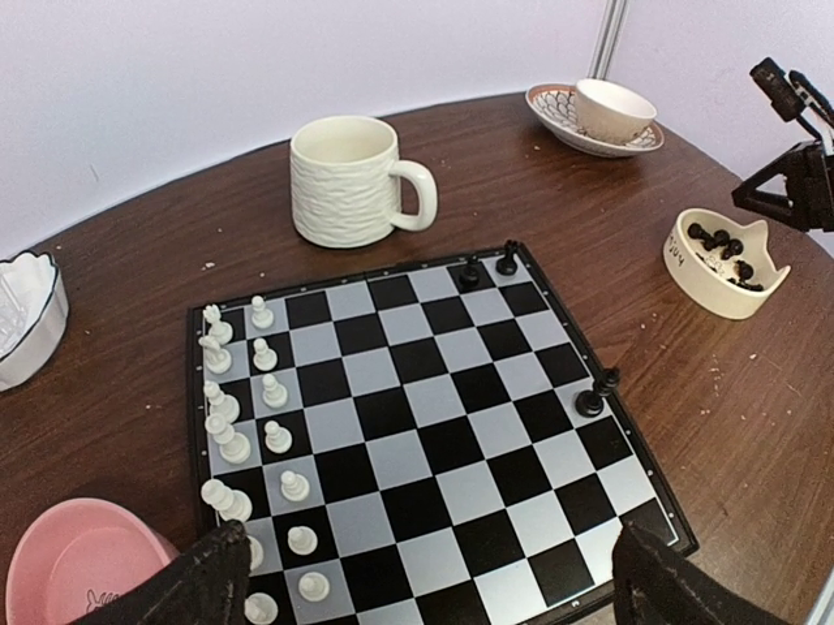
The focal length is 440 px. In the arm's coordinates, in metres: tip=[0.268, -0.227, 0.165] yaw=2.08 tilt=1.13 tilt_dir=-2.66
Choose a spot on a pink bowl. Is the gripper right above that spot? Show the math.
Pink bowl: at (85, 552)
Where the gripper would land: (414, 598)
Error right in the picture ≈ -0.204 m
Error up in the picture ≈ -0.009 m (as if seen from straight overhead; perspective puts the point's pixel above the landing spot)
Picture right, in the arm's axes = (cos(yaw), sin(yaw)) = (cos(2.08), sin(2.08)) = (-0.487, 0.873)
Picture up, in the arm's axes = (-sin(yaw), cos(yaw)) = (-0.873, -0.487)
Move = error right * picture right + error up * picture up = -0.204 * (-0.487, 0.873) + (-0.009) * (-0.873, -0.487) = (0.107, -0.174) m
Goal = tip + move = (0.268, -0.227) + (0.107, -0.174) = (0.375, -0.401) m
Length of the move = sqrt(0.107^2 + (-0.174)^2) = 0.204 m
Lined up (within 0.02 m)? 0.204 >= 0.02, so no
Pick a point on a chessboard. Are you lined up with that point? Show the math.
Chessboard: at (467, 500)
Where the gripper would land: (414, 598)
Error right in the picture ≈ 0.028 m
Error up in the picture ≈ 0.056 m
Picture right, in the arm's axes = (cos(yaw), sin(yaw)) = (cos(2.08), sin(2.08)) = (-0.487, 0.873)
Picture up, in the arm's axes = (-sin(yaw), cos(yaw)) = (-0.873, -0.487)
Move = error right * picture right + error up * picture up = 0.028 * (-0.487, 0.873) + 0.056 * (-0.873, -0.487) = (-0.063, -0.003) m
Goal = tip + move = (0.268, -0.227) + (-0.063, -0.003) = (0.205, -0.230) m
Length of the move = sqrt((-0.063)^2 + (-0.003)^2) = 0.063 m
Lined up (within 0.02 m)? 0.063 >= 0.02, so no
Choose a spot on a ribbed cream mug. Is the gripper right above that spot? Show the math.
Ribbed cream mug: at (345, 166)
Where the gripper would land: (414, 598)
Error right in the picture ≈ -0.064 m
Error up in the picture ≈ 0.272 m
Picture right, in the arm's axes = (cos(yaw), sin(yaw)) = (cos(2.08), sin(2.08)) = (-0.487, 0.873)
Picture up, in the arm's axes = (-sin(yaw), cos(yaw)) = (-0.873, -0.487)
Move = error right * picture right + error up * picture up = -0.064 * (-0.487, 0.873) + 0.272 * (-0.873, -0.487) = (-0.206, -0.188) m
Goal = tip + move = (0.268, -0.227) + (-0.206, -0.188) = (0.062, -0.415) m
Length of the move = sqrt((-0.206)^2 + (-0.188)^2) = 0.279 m
Lined up (within 0.02 m)? 0.279 >= 0.02, so no
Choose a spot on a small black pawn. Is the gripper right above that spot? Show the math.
Small black pawn: at (504, 266)
Where the gripper would land: (414, 598)
Error right in the picture ≈ 0.064 m
Error up in the picture ≈ 0.239 m
Picture right, in the arm's axes = (cos(yaw), sin(yaw)) = (cos(2.08), sin(2.08)) = (-0.487, 0.873)
Picture up, in the arm's axes = (-sin(yaw), cos(yaw)) = (-0.873, -0.487)
Move = error right * picture right + error up * picture up = 0.064 * (-0.487, 0.873) + 0.239 * (-0.873, -0.487) = (-0.240, -0.061) m
Goal = tip + move = (0.268, -0.227) + (-0.240, -0.061) = (0.028, -0.288) m
Length of the move = sqrt((-0.240)^2 + (-0.061)^2) = 0.248 m
Lined up (within 0.02 m)? 0.248 >= 0.02, so no
